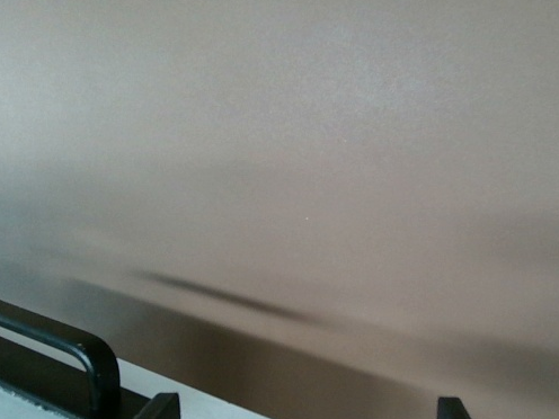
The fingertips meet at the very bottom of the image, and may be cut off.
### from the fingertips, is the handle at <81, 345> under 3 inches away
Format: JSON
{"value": false}

